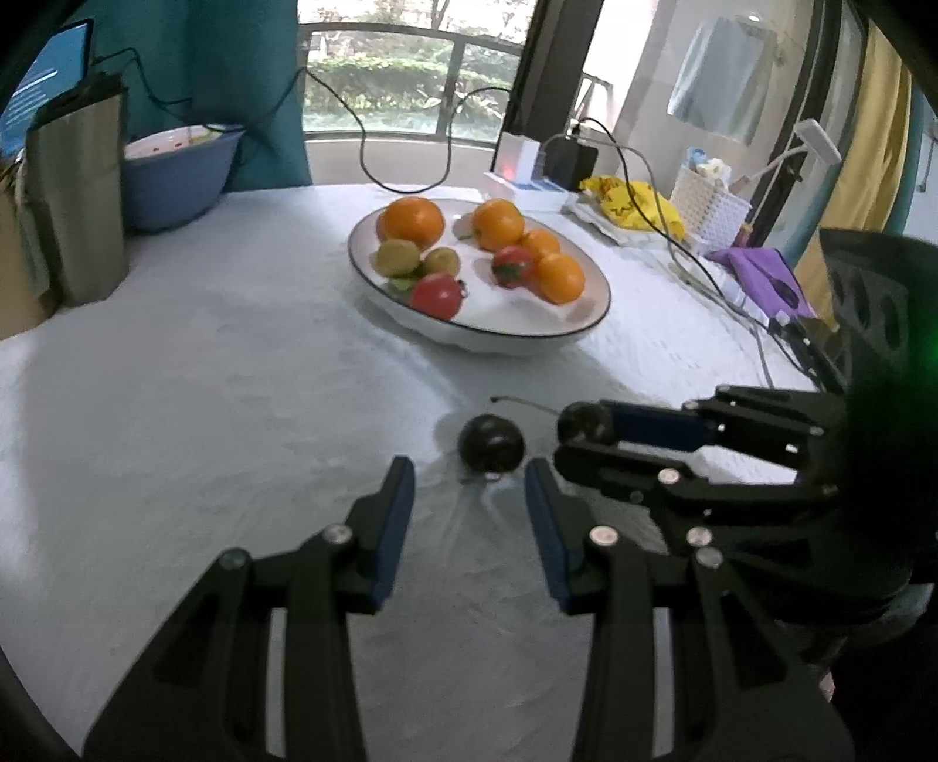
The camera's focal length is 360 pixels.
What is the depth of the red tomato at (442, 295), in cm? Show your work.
Physical span ≈ 2.7 cm
Edge pixels: (415, 285), (461, 303)
Span in pixels = √((461 − 415)² + (303 − 285)²) = 49 px
Distance from the camera = focal length × physical span / span in pixels = 360 × 2.7 / 49 = 19.8 cm
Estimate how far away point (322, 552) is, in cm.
7.0
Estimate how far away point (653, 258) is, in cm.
37.3
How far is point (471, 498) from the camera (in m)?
0.14
